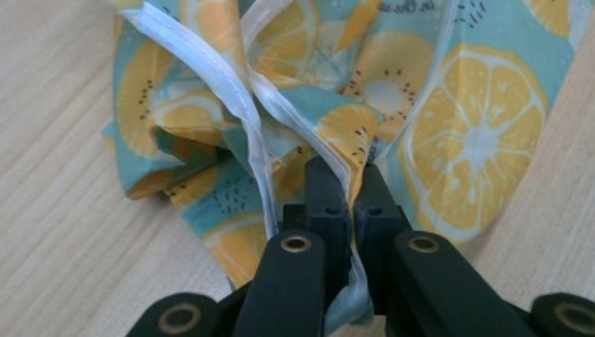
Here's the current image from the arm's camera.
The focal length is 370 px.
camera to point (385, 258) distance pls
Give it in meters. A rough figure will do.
It's about 0.08m away.
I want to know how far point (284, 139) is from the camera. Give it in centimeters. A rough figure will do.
It's roughly 10cm from the lens.
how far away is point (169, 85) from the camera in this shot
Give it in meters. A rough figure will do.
Point (169, 85) sits about 0.10m away.
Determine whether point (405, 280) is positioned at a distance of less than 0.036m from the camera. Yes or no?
no
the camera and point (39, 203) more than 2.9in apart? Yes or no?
yes
